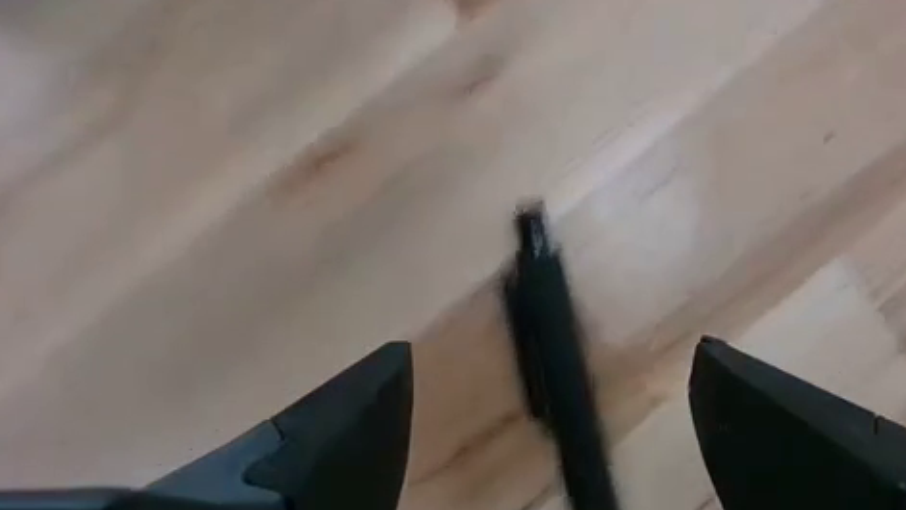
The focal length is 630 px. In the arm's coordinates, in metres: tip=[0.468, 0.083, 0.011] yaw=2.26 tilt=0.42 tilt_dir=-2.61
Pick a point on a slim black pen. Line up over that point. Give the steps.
Slim black pen: at (539, 306)
Spot straight below the gripper: (550, 364)
Offset right in the image ≈ -0.002 m
Offset up in the image ≈ 0.011 m
Image right, in the arm's axes = (cos(yaw), sin(yaw)) = (cos(2.26), sin(2.26)) = (-0.636, 0.772)
Image up, in the arm's axes = (-sin(yaw), cos(yaw)) = (-0.772, -0.636)
Move = offset right × image right + offset up × image up = -0.002 × (-0.636, 0.772) + 0.011 × (-0.772, -0.636) = (-0.007, -0.009) m
Target = tip + move = (0.468, 0.083) + (-0.007, -0.009) = (0.461, 0.074) m
Distance to move = √((-0.007)² + (-0.009)²) = 0.011 m
Already lined up (within 0.02 m)? 0.011 < 0.02, so yes
